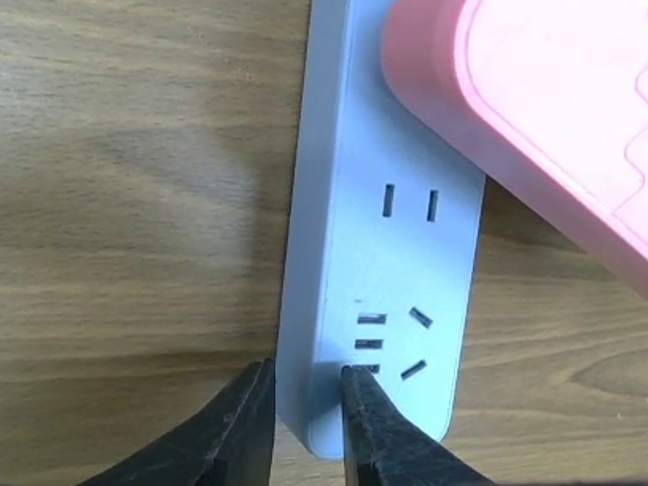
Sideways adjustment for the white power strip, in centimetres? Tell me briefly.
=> Approximately 1.9 cm right.
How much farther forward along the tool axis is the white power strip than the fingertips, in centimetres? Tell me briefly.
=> Approximately 3.2 cm.
